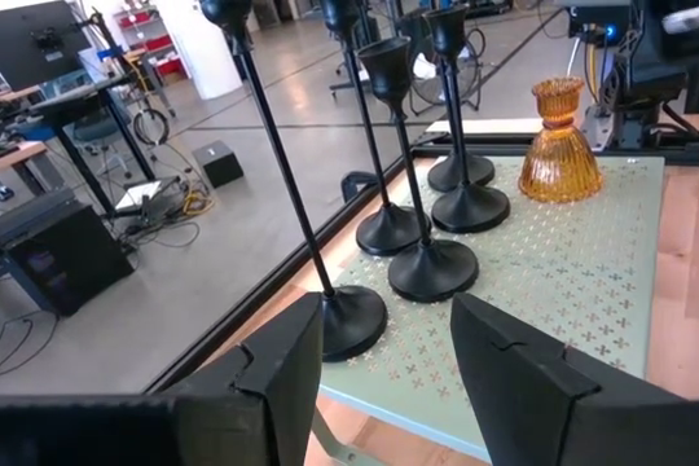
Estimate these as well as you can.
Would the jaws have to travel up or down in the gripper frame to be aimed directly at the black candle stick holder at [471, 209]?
down
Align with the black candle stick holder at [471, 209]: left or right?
right
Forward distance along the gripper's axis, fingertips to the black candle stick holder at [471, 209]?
24.8 cm
